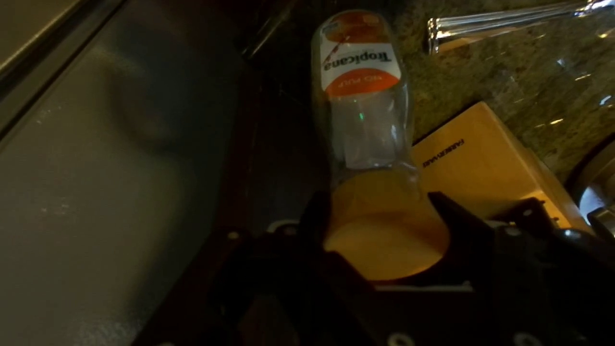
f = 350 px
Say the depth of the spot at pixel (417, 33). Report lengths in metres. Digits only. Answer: 0.272
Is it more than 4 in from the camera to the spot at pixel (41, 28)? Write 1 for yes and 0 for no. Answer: 1
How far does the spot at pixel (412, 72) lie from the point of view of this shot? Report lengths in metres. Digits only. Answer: 0.296
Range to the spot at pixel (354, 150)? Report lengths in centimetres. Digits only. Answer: 15.7
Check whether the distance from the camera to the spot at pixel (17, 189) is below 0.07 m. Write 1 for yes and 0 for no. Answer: 0
